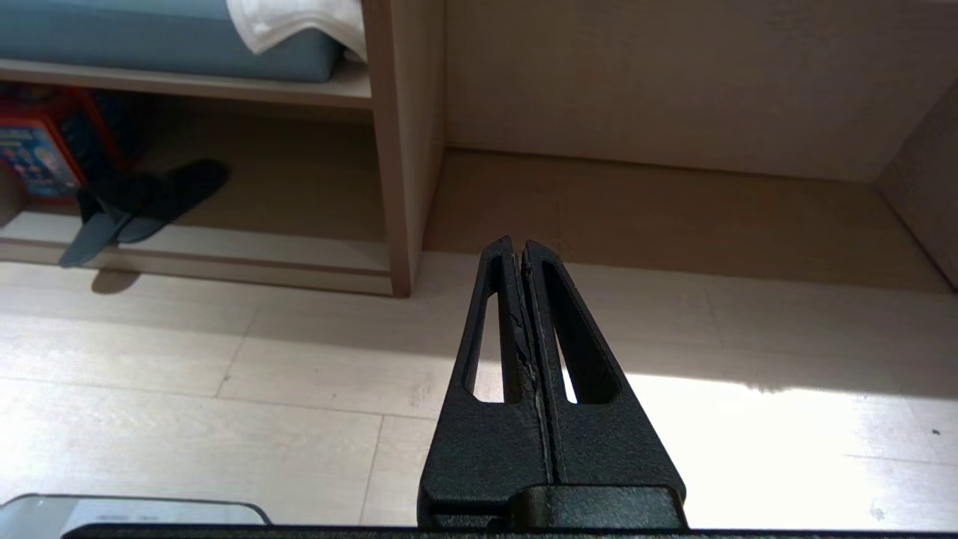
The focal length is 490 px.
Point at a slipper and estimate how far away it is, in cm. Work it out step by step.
Pixel: (191, 182)
Endpoints: (118, 233), (220, 162)
Span in the image = √((220 − 118)² + (233 − 162)²) = 124 px
Real span ≈ 26.2 cm
Depth = focal length × real span ÷ span in the image = 490 × 26.2 ÷ 124 = 103.5 cm
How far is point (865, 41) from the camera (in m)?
1.067
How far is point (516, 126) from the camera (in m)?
1.264
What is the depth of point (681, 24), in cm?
106.2
